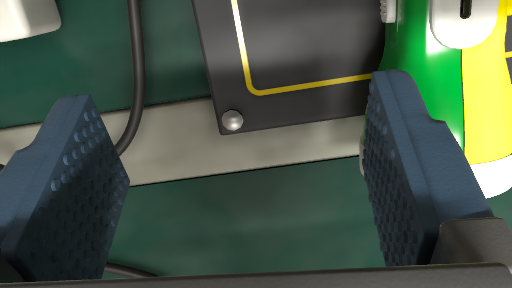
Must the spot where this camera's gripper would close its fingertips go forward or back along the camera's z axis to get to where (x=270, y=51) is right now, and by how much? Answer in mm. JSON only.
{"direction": "forward", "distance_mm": 56}

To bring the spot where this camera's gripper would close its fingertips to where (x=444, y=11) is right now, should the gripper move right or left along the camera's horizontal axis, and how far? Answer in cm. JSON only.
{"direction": "right", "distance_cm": 6.4}

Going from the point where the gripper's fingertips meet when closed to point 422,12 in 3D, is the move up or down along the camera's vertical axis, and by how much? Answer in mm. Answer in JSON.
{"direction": "up", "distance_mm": 38}

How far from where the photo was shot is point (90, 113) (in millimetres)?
119

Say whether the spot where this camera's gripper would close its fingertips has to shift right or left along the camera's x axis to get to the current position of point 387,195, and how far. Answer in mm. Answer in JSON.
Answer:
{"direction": "right", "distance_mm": 38}

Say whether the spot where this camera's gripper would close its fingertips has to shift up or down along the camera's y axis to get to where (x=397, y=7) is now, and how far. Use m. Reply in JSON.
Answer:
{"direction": "up", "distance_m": 0.043}

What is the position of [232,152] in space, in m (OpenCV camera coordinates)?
(-0.012, 0.004, 0.214)

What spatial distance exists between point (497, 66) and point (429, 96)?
2.3cm

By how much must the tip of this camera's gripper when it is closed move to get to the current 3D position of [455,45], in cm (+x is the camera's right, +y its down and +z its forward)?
(6.9, -2.8, 0.4)

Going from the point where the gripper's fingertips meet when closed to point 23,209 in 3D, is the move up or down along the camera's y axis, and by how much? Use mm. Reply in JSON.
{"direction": "down", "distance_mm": 18}

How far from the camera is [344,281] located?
0.064m

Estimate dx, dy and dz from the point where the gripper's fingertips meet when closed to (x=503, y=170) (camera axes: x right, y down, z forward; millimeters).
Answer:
(90, 13, 14)

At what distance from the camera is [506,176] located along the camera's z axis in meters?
0.147

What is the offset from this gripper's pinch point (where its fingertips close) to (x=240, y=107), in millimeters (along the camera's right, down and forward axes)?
(-1, -13, 66)

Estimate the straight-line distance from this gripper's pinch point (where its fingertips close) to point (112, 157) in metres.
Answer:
0.040

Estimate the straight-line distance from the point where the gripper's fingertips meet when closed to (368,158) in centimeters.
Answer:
4.0

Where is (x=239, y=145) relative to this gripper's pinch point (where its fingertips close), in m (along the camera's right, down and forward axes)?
(-0.002, 0.004, 0.081)

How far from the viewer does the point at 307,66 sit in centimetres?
18.8

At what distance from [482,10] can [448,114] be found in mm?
33

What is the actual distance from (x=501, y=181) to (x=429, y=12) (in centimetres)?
6.3
